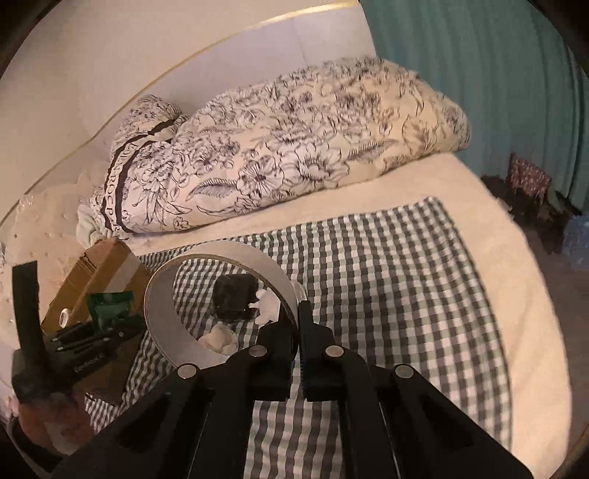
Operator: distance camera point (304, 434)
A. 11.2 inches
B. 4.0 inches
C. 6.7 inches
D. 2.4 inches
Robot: C.
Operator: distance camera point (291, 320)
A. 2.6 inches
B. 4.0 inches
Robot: B.
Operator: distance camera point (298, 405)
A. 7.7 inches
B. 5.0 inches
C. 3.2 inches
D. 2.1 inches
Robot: A.
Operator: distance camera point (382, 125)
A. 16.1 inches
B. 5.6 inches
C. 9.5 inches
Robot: A.
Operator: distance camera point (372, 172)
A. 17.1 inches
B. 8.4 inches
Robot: A.
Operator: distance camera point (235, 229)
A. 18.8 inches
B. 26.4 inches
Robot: A.
